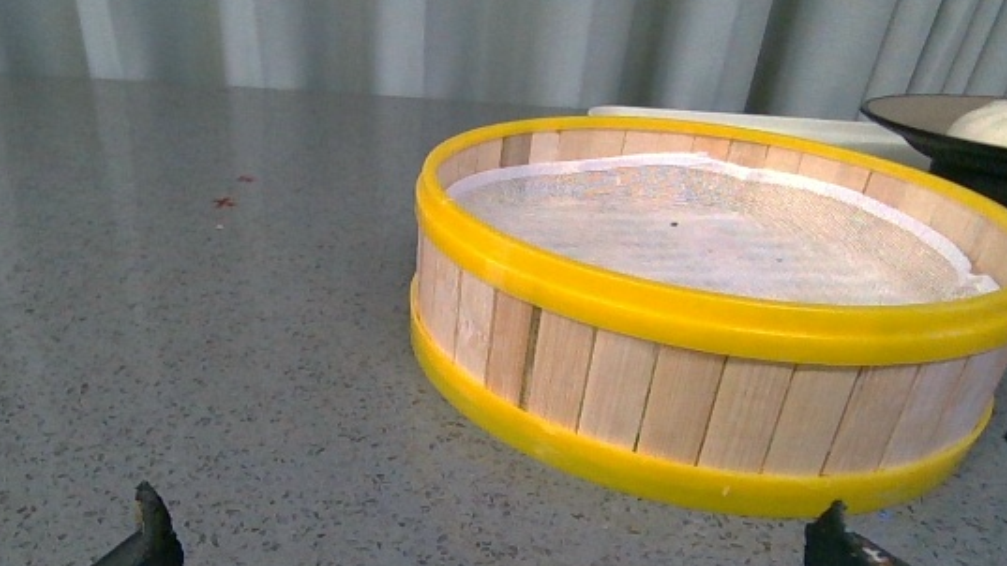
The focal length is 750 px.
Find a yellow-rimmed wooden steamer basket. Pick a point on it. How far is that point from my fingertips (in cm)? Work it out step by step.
Where the fingertips would meet: pixel (484, 544), depth ≈ 10.2 cm
Yellow-rimmed wooden steamer basket: pixel (706, 400), depth ≈ 20.7 cm
Ahead = object depth - fingertip depth = 20.7 - 10.2 = 10.5 cm
Right of the fingertips ≈ 7.1 cm
Down from the fingertips ≈ -1.8 cm
Distance = √(ahead² + right² + down²) = √(10.5² + 7.1² + (-1.8)²) = 12.8 cm
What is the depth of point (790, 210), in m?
0.356
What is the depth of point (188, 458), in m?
0.234
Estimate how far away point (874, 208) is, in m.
0.332
